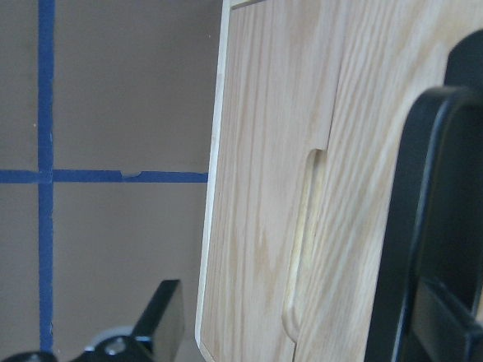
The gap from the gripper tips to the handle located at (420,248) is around 5.3cm.
